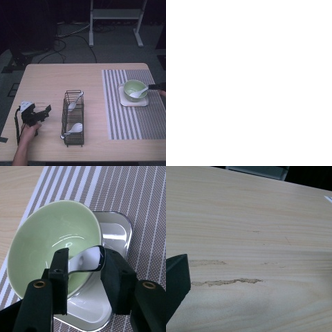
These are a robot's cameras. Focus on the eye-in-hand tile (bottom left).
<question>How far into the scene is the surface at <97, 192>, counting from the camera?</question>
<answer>approx. 25 cm</answer>
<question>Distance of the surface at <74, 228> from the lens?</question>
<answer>approx. 20 cm</answer>
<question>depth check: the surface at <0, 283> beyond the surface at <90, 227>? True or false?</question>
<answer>true</answer>
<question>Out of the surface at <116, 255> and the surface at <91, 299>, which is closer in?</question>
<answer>the surface at <116, 255></answer>
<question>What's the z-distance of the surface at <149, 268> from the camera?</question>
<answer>approx. 18 cm</answer>
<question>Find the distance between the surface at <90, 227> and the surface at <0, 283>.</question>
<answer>approx. 21 cm</answer>
